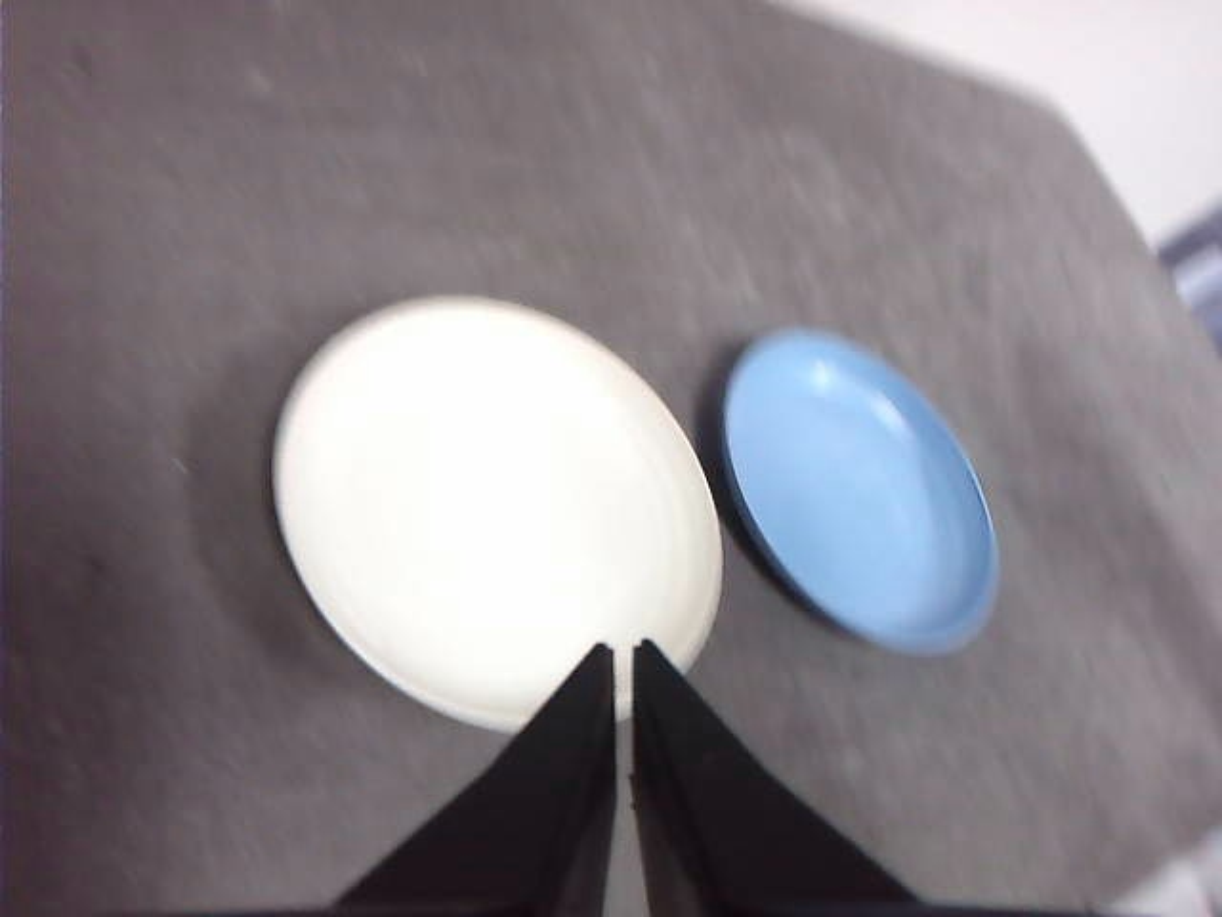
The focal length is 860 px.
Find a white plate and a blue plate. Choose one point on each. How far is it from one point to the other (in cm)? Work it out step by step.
White plate: at (493, 505), depth ~ 38.6 cm
Blue plate: at (854, 482), depth ~ 52.6 cm
Gap in the image plane ~ 19.8 cm
Depth gap = 52.6 - 38.6 = 14.0 cm
Straight-line distance = sqrt(gap in the image plane**2 + depth gap**2) = sqrt(19.8**2 + 14.0**2) = 24.2 cm
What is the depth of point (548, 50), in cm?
58.4
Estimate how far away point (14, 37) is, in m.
0.379
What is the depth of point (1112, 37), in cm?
94.5
